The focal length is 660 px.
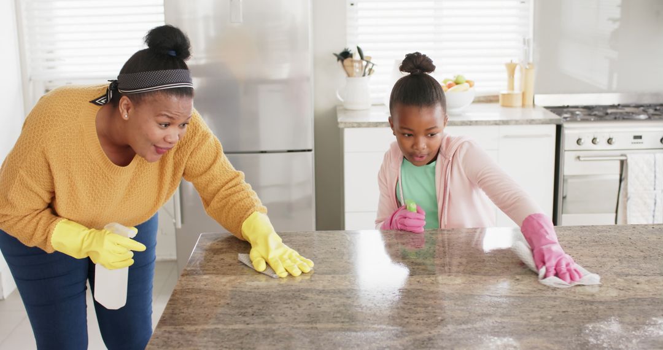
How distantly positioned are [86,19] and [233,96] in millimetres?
1130

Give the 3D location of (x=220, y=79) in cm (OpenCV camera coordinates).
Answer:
(-52, -45, 312)

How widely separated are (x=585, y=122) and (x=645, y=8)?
3.28 feet

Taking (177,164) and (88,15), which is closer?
(177,164)

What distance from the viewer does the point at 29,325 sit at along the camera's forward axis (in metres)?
2.93

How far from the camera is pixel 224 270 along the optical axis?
1471mm

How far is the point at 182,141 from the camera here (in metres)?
1.77

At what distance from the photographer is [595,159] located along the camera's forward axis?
319cm

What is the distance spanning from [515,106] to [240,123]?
1524 mm

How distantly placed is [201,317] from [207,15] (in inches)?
83.3

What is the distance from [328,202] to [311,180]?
2.09ft

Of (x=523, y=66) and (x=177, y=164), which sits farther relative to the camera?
(x=523, y=66)

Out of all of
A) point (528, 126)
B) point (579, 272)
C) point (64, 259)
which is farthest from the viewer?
point (528, 126)

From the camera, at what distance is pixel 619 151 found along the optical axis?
320cm

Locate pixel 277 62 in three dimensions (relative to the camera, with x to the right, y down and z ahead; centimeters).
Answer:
(-26, -53, 311)

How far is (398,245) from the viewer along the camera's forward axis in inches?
62.6

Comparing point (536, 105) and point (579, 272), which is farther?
point (536, 105)

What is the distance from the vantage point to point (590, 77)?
3.78 metres

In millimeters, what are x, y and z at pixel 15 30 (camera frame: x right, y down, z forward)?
(-1709, -782, 3566)

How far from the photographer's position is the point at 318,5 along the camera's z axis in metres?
3.68

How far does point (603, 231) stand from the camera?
169 cm

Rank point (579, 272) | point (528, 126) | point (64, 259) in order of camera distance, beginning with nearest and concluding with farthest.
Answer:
point (579, 272), point (64, 259), point (528, 126)

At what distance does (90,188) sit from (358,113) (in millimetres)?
1924
